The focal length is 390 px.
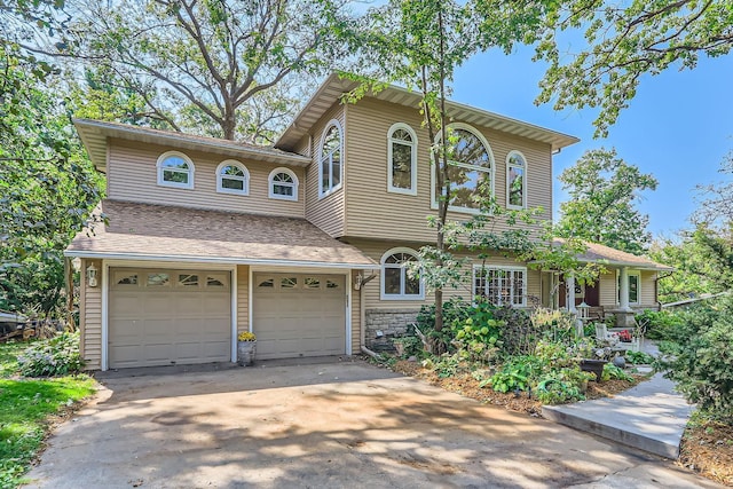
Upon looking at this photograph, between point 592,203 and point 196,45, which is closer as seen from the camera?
point 196,45

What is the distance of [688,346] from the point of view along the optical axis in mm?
4375

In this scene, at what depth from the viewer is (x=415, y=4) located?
777 centimetres

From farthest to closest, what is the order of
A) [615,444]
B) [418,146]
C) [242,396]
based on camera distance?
[418,146] > [242,396] > [615,444]

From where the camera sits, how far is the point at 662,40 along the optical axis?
758cm

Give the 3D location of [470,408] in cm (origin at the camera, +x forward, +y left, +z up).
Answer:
(577, -152, -240)

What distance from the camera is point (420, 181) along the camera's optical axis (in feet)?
34.6

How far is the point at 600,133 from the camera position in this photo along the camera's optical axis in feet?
28.3

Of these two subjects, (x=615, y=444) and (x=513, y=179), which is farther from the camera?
(x=513, y=179)

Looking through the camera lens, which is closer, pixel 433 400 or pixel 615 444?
pixel 615 444

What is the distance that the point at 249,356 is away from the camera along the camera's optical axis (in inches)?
334

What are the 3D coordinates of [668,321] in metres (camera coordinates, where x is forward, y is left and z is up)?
(14.79, -11.31, -2.87)

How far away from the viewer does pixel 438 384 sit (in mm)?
7168

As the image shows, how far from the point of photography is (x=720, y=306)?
4.74 meters

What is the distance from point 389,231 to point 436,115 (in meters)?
2.99

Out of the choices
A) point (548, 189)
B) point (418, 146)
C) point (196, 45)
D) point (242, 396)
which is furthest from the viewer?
point (196, 45)

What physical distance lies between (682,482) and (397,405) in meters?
3.28

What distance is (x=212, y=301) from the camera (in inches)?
342

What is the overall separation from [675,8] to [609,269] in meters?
11.7

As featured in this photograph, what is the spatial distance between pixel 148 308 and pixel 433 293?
7.04 m

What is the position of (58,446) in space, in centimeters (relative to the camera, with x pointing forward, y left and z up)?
(417, 325, -213)

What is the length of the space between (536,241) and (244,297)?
8.59m

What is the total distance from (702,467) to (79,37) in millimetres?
9326
